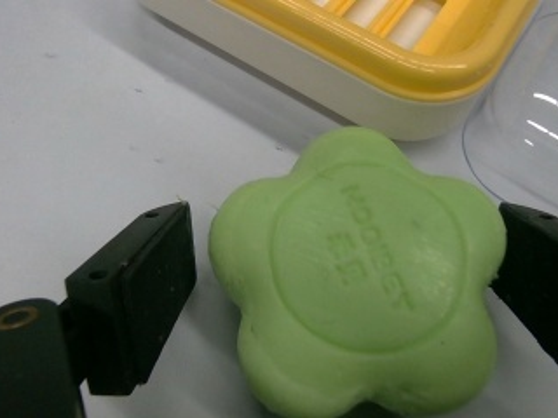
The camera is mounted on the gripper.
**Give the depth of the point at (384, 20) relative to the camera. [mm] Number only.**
133

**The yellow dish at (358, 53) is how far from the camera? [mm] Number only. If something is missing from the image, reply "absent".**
93

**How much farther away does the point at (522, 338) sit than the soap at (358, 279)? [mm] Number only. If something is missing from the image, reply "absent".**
27

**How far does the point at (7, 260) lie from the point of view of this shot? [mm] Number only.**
112

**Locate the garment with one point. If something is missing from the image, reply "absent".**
absent

